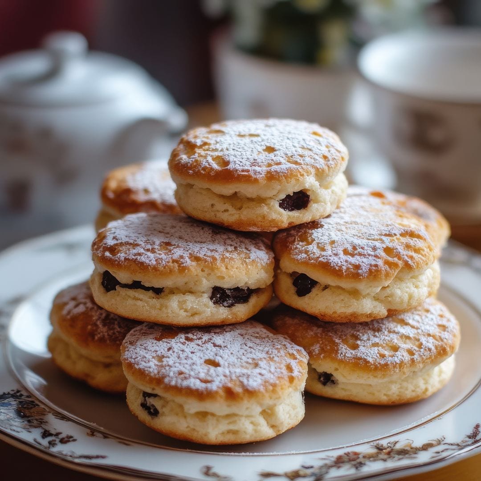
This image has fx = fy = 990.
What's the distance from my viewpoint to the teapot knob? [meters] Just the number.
0.609
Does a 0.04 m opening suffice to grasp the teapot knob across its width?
Yes
